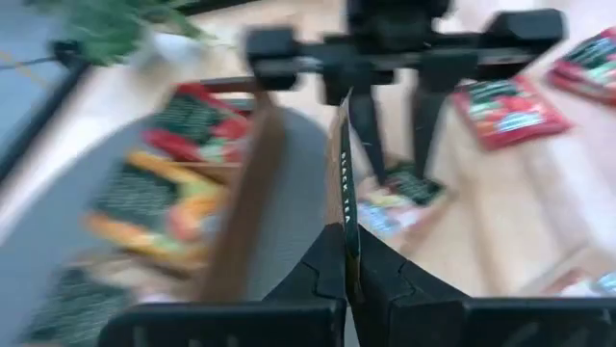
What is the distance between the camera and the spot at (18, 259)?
289 mm

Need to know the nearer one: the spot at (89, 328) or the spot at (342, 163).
the spot at (342, 163)

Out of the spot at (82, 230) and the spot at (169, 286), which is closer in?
the spot at (169, 286)

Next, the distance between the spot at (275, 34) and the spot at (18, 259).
320 mm

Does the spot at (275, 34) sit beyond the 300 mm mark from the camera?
no

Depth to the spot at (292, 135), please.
300 mm

